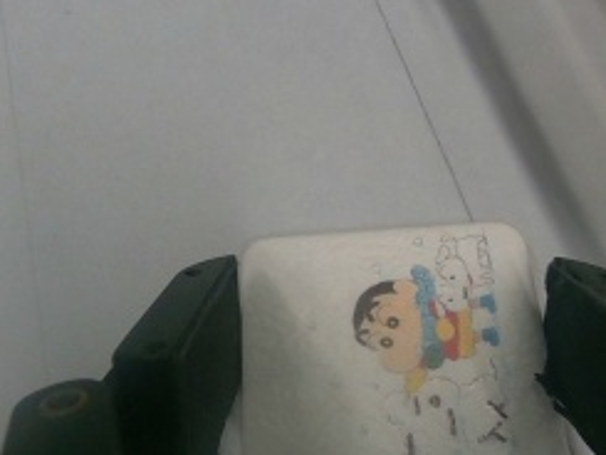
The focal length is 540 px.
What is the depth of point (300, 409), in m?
0.082
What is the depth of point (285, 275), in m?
0.089
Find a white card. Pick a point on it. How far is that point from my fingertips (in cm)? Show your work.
Where the fingertips would meet: at (387, 297), depth ≈ 11.2 cm
White card: at (406, 446), depth ≈ 8.0 cm
Ahead = object depth − fingertip depth = 8.0 − 11.2 = -3.2 cm
Right of the fingertips ≈ 0.0 cm
Down from the fingertips ≈ 2.0 cm
Distance = √(ahead² + right² + down²) = √((-3.2)² + 0.0² + 2.0²) = 3.8 cm
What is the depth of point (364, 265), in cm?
8.9
